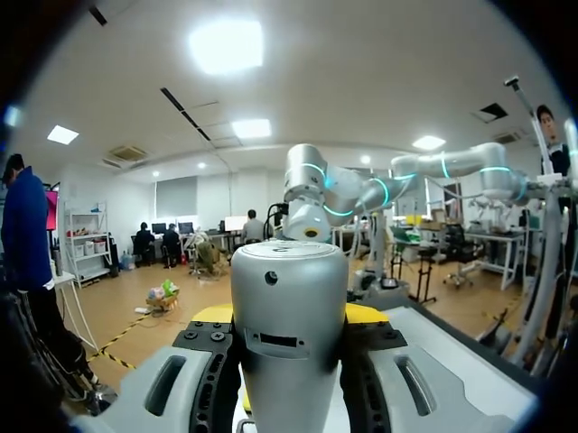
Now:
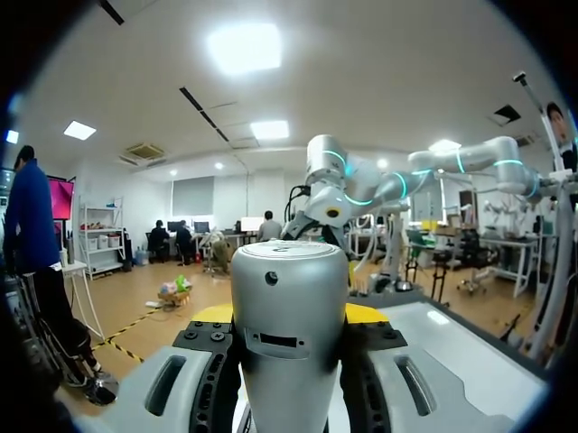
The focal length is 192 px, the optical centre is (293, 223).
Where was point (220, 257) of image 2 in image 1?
[205, 258]
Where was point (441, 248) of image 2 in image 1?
[425, 245]
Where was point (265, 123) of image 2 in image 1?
[247, 121]
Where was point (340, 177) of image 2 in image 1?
[320, 192]
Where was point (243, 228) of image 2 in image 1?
[227, 228]
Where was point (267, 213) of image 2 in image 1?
[251, 212]
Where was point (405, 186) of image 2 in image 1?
[388, 192]
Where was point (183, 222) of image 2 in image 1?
[167, 224]
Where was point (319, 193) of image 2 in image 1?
[297, 212]
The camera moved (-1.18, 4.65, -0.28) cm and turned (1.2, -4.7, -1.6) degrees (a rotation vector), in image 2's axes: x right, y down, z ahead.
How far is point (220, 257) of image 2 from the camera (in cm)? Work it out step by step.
Same point in image 1: (205, 258)
Lens distortion: too large to triangulate
Depth by eye ≈ 339.4 cm
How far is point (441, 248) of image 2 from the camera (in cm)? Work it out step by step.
Same point in image 1: (425, 245)
Lens distortion: too large to triangulate
Depth by eye ≈ 163.1 cm
